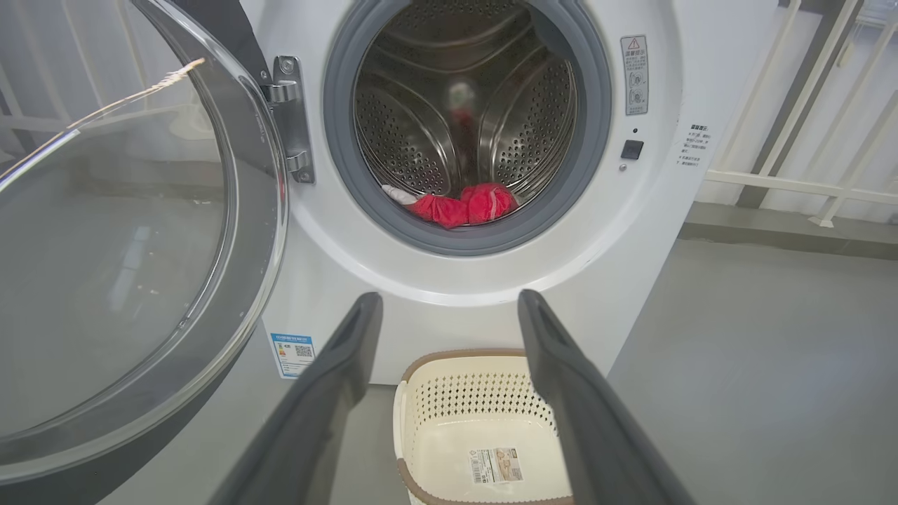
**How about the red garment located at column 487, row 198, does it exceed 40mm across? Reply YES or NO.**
YES.

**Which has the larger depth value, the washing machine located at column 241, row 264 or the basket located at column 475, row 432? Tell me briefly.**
The basket is more distant.

